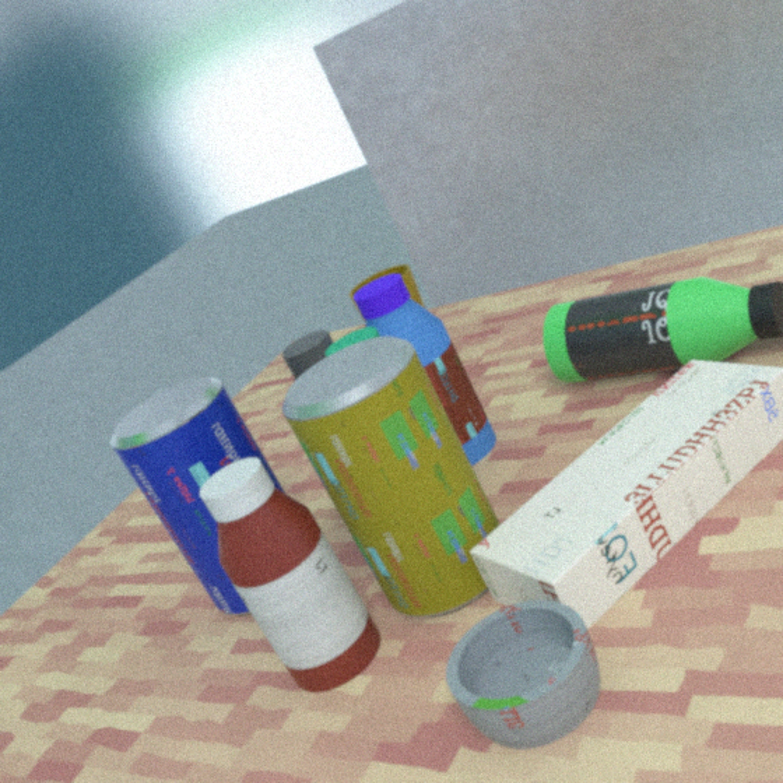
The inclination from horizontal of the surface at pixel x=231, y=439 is 90 degrees.
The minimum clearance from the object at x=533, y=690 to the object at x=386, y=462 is 4.5 cm.
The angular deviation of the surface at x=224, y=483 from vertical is 90 degrees.
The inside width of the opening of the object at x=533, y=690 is 4.8 cm.
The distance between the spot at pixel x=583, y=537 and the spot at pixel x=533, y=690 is 7.9 cm.
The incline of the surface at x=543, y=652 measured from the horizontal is 2 degrees.
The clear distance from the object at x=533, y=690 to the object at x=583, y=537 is 0.3 cm.
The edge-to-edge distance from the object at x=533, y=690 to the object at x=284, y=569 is 6.6 cm.
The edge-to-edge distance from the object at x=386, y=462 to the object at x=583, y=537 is 0.5 cm.
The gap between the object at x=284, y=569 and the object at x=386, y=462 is 1.1 cm.
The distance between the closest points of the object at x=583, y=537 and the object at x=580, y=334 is 2.9 cm.
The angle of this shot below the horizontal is 21 degrees.
